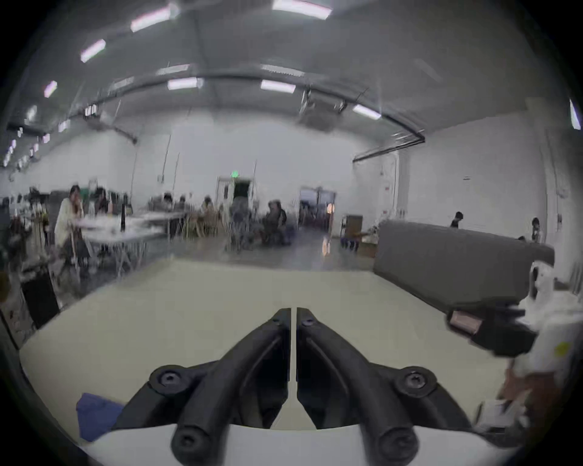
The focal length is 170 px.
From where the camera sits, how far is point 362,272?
4.897ft

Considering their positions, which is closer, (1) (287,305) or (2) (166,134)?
(1) (287,305)

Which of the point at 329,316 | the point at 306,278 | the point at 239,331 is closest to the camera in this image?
the point at 239,331

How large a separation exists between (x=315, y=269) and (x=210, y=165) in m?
5.884

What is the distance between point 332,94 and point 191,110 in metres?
6.411

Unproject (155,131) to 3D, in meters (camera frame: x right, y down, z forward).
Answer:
(-6.162, -4.618, 5.247)

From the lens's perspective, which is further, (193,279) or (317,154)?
(317,154)

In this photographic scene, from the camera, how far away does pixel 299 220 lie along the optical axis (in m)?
7.341

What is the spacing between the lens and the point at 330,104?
3.253m

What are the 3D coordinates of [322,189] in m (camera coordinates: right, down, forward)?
(1.311, -1.936, 7.291)

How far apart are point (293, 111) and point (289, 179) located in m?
3.043

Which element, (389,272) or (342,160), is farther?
(342,160)

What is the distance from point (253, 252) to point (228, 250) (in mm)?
584

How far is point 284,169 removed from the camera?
6827mm

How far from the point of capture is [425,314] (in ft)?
2.395

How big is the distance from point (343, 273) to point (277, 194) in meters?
5.926

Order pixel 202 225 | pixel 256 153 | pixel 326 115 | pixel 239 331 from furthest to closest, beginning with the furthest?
pixel 256 153
pixel 202 225
pixel 326 115
pixel 239 331

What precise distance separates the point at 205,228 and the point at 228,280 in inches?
179.06

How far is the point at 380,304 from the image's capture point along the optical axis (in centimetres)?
89.4

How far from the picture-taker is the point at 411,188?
20.542 feet

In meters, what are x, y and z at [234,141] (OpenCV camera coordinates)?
(-2.354, -3.801, 6.215)

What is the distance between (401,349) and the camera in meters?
0.497

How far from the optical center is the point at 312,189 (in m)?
7.225
